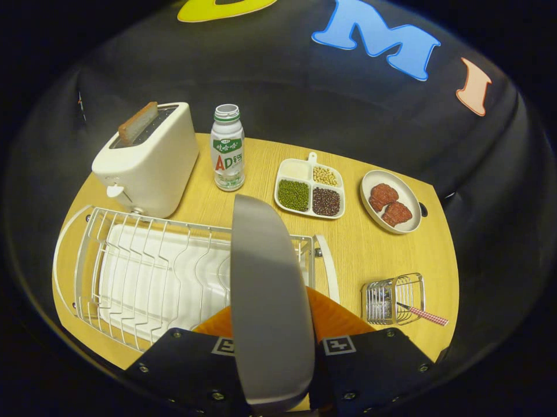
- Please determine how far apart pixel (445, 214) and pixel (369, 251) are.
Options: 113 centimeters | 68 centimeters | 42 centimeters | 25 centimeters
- 68 centimeters
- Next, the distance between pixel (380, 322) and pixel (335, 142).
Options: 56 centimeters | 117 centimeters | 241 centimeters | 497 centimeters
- 56 centimeters
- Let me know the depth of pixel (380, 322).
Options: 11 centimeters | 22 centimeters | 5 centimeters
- 22 centimeters
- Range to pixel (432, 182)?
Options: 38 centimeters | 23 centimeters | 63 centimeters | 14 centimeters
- 63 centimeters
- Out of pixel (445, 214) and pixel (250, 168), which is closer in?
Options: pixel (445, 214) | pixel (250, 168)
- pixel (250, 168)
